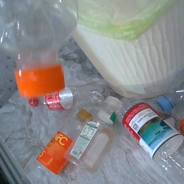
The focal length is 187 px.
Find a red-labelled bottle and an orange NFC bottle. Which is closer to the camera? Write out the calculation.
Red-labelled bottle: pixel (152, 129), depth ~ 30.6 cm
Orange NFC bottle: pixel (54, 153), depth ~ 38.1 cm
Compare the depths: 30.6 < 38.1
Closer: red-labelled bottle
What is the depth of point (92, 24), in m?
0.247
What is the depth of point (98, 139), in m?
0.419
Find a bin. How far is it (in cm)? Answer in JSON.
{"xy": [152, 53], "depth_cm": 29.7}
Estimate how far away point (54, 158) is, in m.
0.378
